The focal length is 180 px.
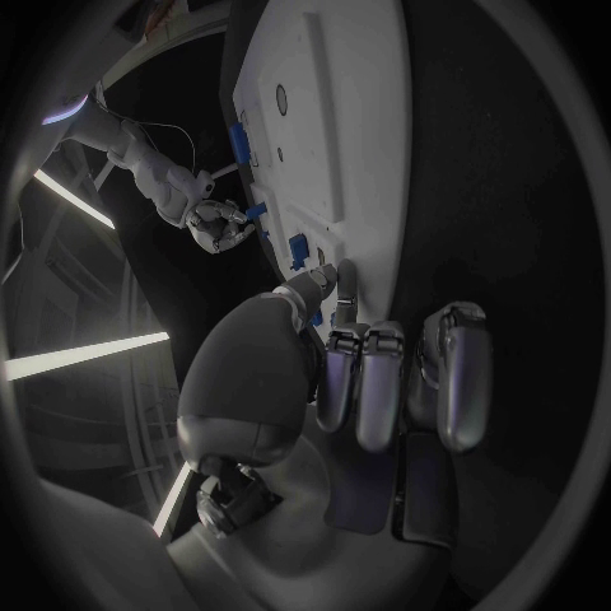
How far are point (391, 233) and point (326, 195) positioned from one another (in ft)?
0.170

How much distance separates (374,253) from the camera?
105 millimetres

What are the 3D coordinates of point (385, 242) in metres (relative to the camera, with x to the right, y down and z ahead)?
(0.045, -0.030, 0.092)

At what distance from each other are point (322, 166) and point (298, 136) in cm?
3.5

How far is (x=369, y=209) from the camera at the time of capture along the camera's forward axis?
0.093 m

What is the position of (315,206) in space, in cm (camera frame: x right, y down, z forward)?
(0.6, -6.6, 13.5)

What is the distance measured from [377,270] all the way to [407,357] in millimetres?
61

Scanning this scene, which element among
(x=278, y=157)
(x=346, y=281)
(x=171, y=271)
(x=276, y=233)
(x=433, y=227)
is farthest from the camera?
(x=171, y=271)

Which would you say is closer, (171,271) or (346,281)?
(346,281)

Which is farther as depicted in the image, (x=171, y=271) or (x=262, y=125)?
(x=171, y=271)

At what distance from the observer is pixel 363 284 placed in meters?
0.133

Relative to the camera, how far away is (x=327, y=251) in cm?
14.6

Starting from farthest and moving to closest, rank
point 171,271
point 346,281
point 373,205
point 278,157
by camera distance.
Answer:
1. point 171,271
2. point 278,157
3. point 346,281
4. point 373,205

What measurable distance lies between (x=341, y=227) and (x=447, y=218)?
3.17 inches

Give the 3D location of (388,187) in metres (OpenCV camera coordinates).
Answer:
(0.041, -0.048, 0.073)

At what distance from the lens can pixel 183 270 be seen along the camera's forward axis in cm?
110.7

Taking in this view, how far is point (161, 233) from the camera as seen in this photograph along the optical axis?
3.132ft

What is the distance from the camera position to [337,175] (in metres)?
0.101

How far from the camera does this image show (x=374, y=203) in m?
0.087

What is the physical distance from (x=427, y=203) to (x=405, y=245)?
1.00 inches

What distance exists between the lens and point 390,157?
6.4 cm

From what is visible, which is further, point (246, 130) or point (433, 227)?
point (246, 130)

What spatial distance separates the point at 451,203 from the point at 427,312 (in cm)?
5.3
